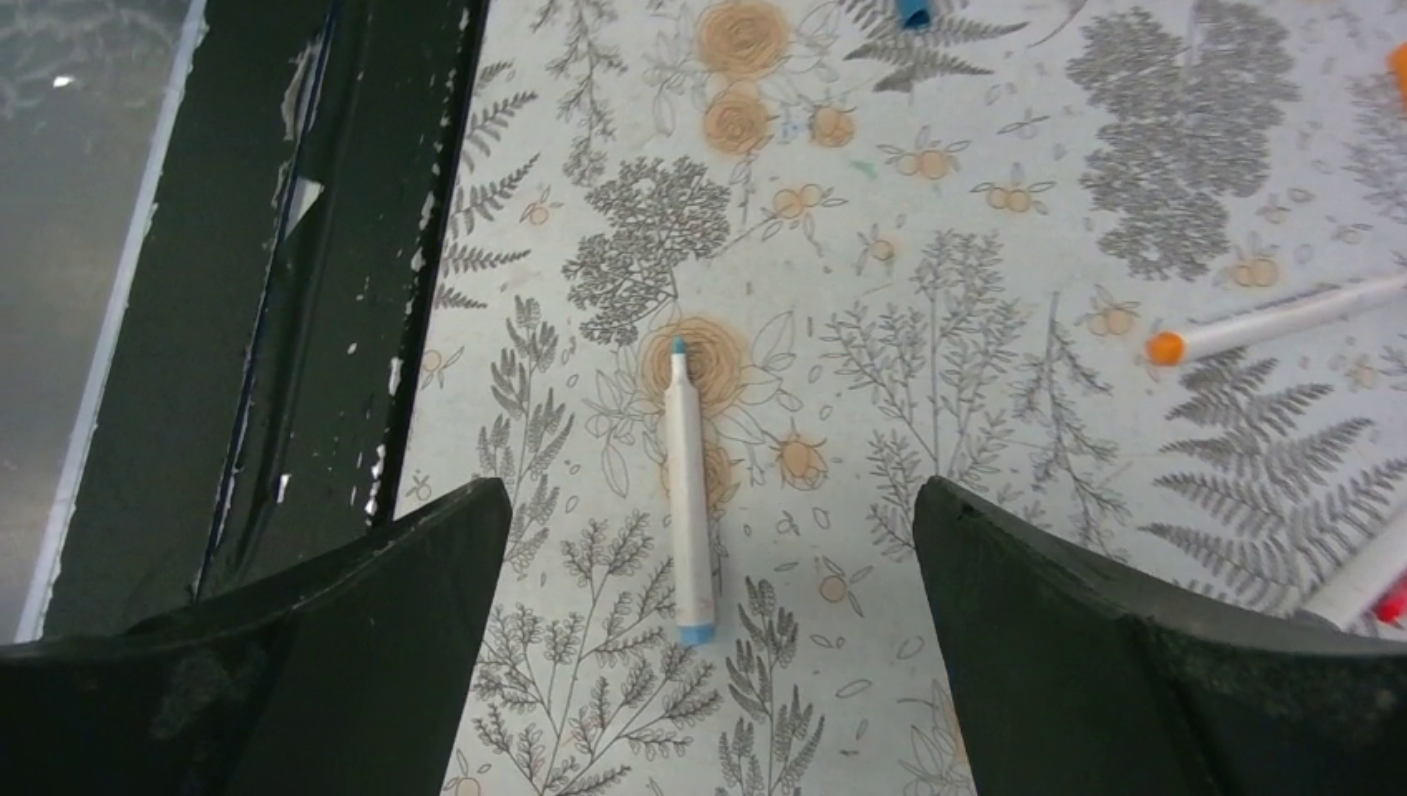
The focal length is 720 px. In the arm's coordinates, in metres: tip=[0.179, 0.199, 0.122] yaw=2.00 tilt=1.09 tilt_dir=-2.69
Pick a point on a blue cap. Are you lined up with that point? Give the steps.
Blue cap: at (696, 634)
Where the gripper would land if it went straight down: (725, 524)
Offset right in the image ≈ -0.010 m
Offset up in the image ≈ -0.038 m
Image right, in the arm's axes = (cos(yaw), sin(yaw)) = (cos(2.00), sin(2.00)) = (-0.416, 0.909)
Image up, in the arm's axes = (-sin(yaw), cos(yaw)) = (-0.909, -0.416)
Move = offset right * image right + offset up * image up = -0.010 * (-0.416, 0.909) + (-0.038) * (-0.909, -0.416) = (0.039, 0.007) m
Goal = tip + move = (0.179, 0.199) + (0.039, 0.007) = (0.218, 0.206) m
Distance to move = sqrt(0.039^2 + 0.007^2) = 0.040 m
Lined up (within 0.02 m)? 0.040 >= 0.02, so no
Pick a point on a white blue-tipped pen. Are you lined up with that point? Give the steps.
White blue-tipped pen: at (681, 397)
Where the gripper would land if it went straight down: (725, 524)
Offset right in the image ≈ -0.015 m
Offset up in the image ≈ 0.046 m
Image right, in the arm's axes = (cos(yaw), sin(yaw)) = (cos(2.00), sin(2.00)) = (-0.416, 0.909)
Image up, in the arm's axes = (-sin(yaw), cos(yaw)) = (-0.909, -0.416)
Move = offset right * image right + offset up * image up = -0.015 * (-0.416, 0.909) + 0.046 * (-0.909, -0.416) = (-0.036, -0.033) m
Goal = tip + move = (0.179, 0.199) + (-0.036, -0.033) = (0.143, 0.166) m
Distance to move = sqrt((-0.036)^2 + (-0.033)^2) = 0.049 m
Lined up (within 0.02 m)? 0.049 >= 0.02, so no
